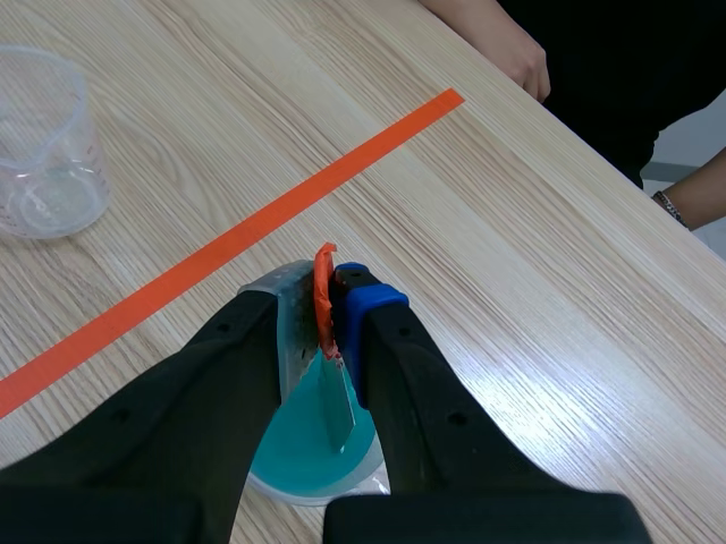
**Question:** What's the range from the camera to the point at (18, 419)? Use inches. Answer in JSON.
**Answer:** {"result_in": 10.0}

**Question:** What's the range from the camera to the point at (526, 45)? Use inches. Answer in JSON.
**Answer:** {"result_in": 18.2}

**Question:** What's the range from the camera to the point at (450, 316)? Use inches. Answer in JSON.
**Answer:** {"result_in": 12.9}

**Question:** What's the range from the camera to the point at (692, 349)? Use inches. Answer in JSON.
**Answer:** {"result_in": 14.0}

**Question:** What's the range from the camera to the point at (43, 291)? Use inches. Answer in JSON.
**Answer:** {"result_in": 11.2}

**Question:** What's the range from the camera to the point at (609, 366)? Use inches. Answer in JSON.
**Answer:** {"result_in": 13.2}

